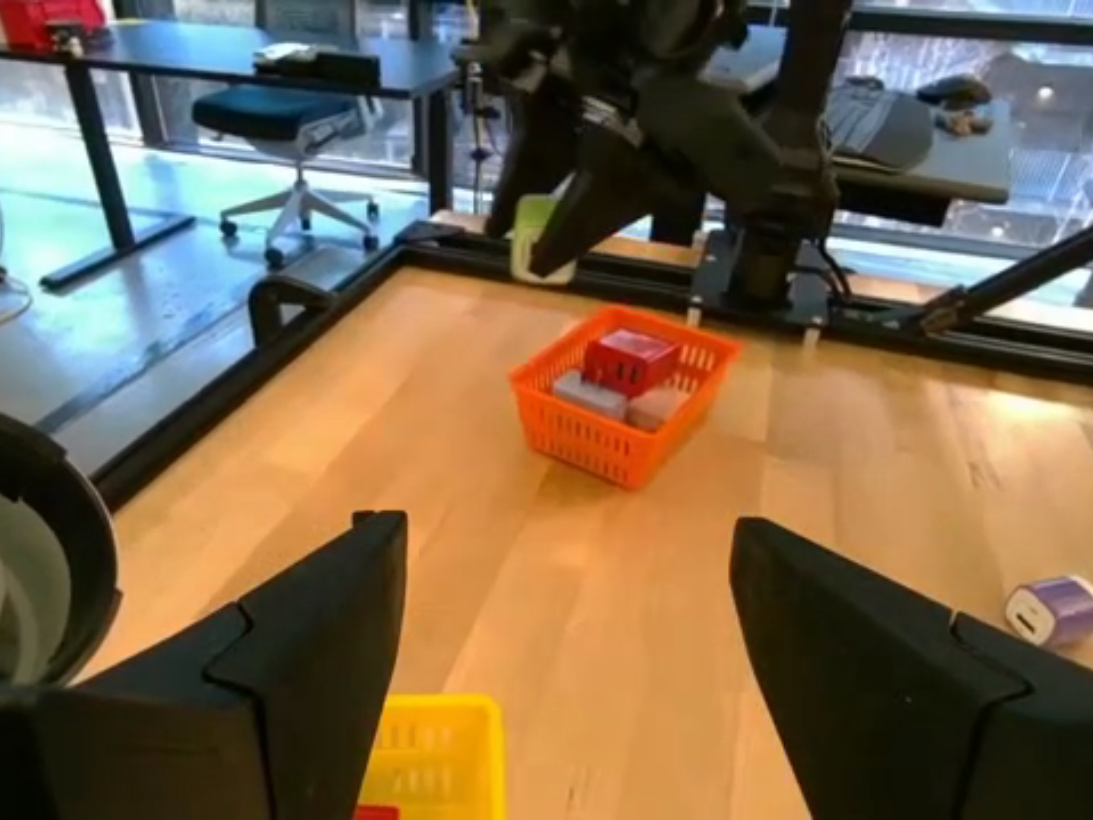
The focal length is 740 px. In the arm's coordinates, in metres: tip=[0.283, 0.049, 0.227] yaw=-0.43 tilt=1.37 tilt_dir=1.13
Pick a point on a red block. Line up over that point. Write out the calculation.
Red block: pixel (631, 361)
Spot straight below the gripper: below the picture
Error right in the picture ≈ 0.085 m
Error up in the picture ≈ 0.358 m
Picture right, in the arm's axes = (cos(yaw), sin(yaw)) = (cos(-0.43), sin(-0.43)) = (0.909, -0.417)
Picture up, in the arm's axes = (-sin(yaw), cos(yaw)) = (0.417, 0.909)
Move = error right × picture right + error up × picture up = 0.085 × (0.909, -0.417) + 0.358 × (0.417, 0.909) = (0.227, 0.290) m
Target = tip + move = (0.283, 0.049) + (0.227, 0.290) = (0.510, 0.339) m
Distance to move = √(0.227² + 0.290²) = 0.368 m
Lined up before moving (within 0.02 m)? 0.368 ≥ 0.02, so no
